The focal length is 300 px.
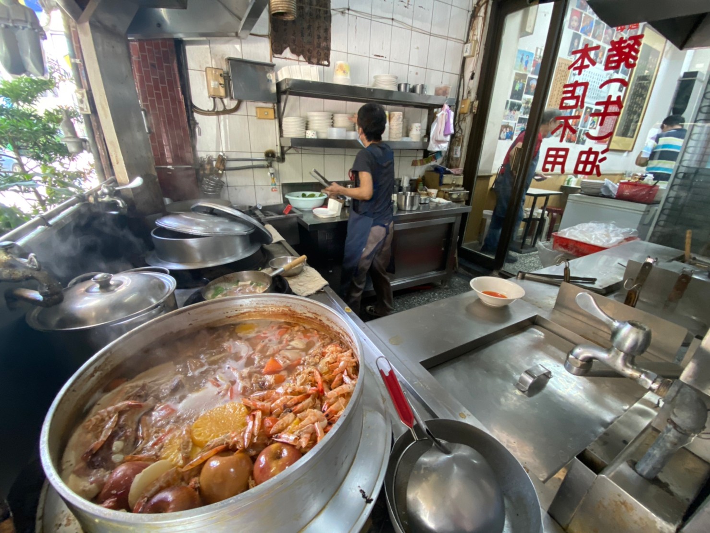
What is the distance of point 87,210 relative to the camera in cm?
152

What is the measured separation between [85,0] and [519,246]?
556 centimetres

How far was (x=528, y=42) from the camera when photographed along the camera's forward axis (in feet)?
12.9

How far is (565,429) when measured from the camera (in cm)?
106

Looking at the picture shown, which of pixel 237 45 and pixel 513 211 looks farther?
pixel 513 211

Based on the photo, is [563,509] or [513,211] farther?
[513,211]

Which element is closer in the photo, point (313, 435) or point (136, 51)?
point (313, 435)

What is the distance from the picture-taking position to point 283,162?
10.9 ft

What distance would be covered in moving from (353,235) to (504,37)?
3.46 m

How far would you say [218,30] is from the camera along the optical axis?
70.4 inches

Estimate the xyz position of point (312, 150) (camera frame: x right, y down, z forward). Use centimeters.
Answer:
(-50, -135, 347)

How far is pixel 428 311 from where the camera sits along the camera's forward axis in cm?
151

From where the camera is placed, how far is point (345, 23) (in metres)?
3.18

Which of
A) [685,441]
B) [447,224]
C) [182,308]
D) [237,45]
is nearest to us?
[685,441]

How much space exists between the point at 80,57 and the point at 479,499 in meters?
2.60

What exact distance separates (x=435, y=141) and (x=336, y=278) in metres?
2.20

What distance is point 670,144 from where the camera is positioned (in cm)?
372

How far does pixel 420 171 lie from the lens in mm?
4314

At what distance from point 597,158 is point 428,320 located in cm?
303

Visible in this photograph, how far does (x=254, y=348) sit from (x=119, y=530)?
630mm

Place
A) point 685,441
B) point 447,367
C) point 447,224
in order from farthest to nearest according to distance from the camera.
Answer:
point 447,224 > point 447,367 > point 685,441

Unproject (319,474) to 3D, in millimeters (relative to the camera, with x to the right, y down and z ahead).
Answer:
(-63, 372, 529)

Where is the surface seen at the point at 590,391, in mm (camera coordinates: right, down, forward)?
(957, 508, 1205)
